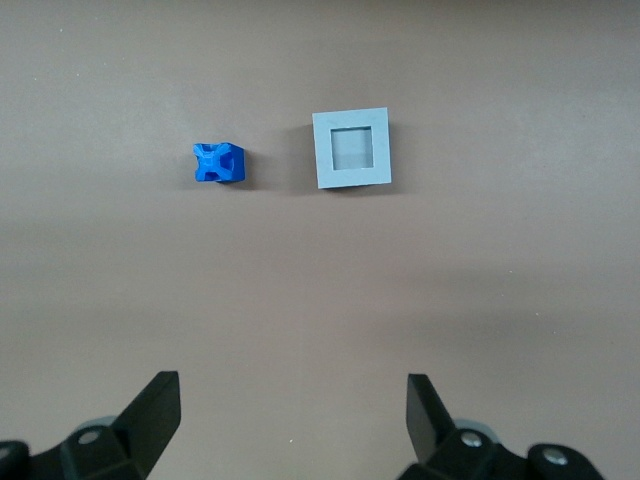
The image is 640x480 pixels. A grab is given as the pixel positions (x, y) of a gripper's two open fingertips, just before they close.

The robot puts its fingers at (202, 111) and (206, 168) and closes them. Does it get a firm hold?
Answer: No

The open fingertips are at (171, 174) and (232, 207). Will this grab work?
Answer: No

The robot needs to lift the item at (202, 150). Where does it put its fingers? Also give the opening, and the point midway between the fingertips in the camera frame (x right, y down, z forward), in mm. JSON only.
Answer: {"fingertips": [[204, 135], [226, 191]], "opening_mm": 75, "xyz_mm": [-138, -97, 486]}

